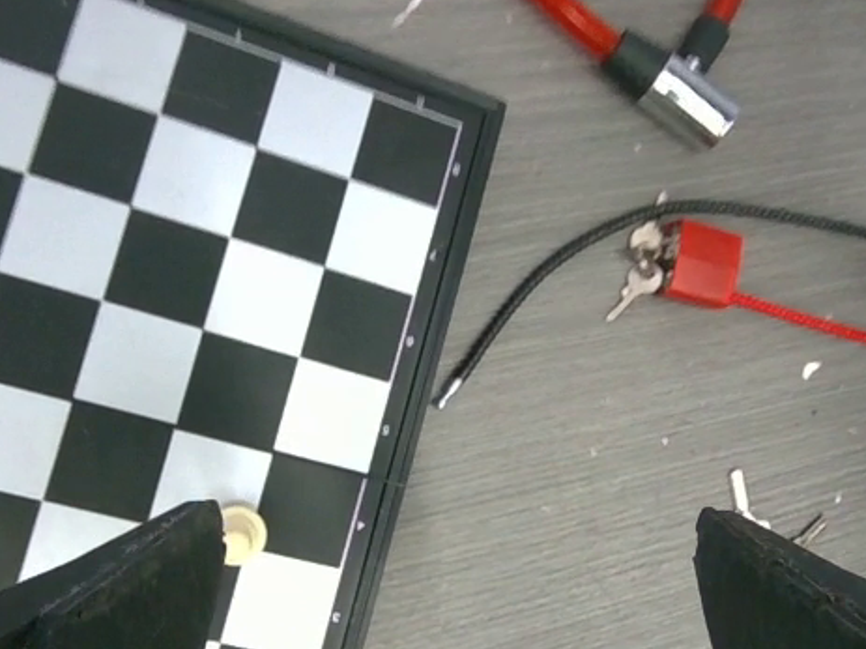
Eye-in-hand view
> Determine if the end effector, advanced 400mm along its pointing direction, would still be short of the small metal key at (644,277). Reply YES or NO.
NO
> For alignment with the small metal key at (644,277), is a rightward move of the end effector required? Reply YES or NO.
YES
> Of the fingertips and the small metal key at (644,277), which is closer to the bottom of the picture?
the fingertips
